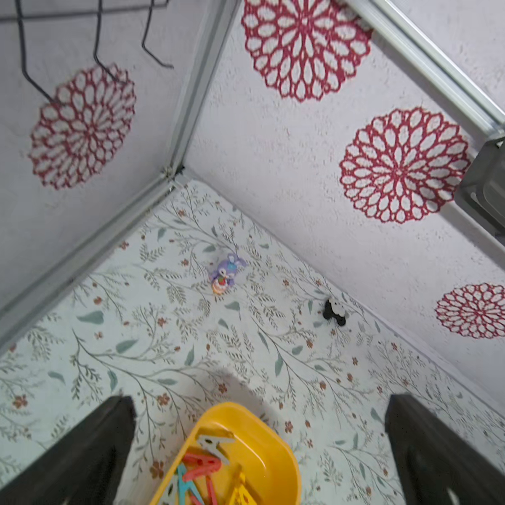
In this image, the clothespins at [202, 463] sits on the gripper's left.
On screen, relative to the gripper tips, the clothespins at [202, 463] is lower.
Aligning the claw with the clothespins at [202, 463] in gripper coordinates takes 85 millimetres to the left and 314 millimetres down.
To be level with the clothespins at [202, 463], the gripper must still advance 150 millimetres.
